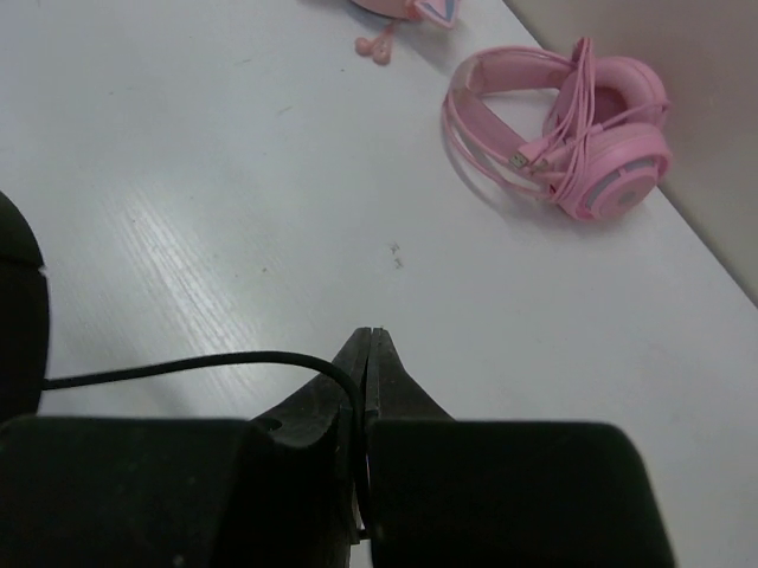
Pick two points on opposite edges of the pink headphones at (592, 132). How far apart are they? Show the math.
Real size ≈ 21.4 cm
Edges: (454, 73), (669, 166)
Size in pixels = √((669 − 454)² + (166 − 73)²) = 234 px
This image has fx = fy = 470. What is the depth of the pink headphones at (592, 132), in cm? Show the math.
Distance = focal length × real size / size in pixels = 470 × 21.4 / 234 = 43.0 cm
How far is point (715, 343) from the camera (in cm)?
47.0
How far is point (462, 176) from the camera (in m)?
0.461
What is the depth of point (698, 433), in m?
0.433
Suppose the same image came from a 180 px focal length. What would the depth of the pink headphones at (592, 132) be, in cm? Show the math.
Distance = focal length × real size / size in pixels = 180 × 21.4 / 234 = 16.5 cm
